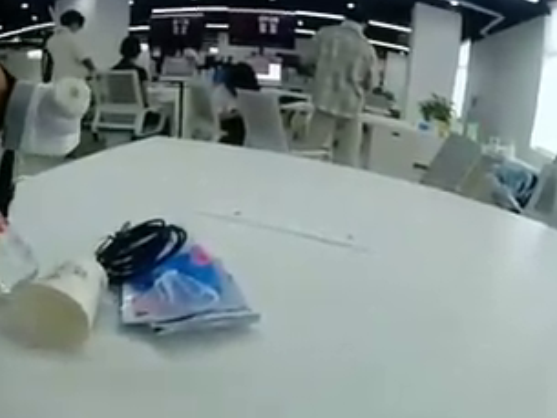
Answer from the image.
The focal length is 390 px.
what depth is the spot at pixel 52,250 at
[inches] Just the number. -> 18.0
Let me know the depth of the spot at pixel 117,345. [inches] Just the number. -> 12.3
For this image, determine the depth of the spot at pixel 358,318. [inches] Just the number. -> 16.5
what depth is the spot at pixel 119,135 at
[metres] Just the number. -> 3.081
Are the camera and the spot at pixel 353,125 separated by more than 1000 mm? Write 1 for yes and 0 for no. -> 1
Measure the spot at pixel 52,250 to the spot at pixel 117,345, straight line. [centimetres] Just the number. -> 22.8
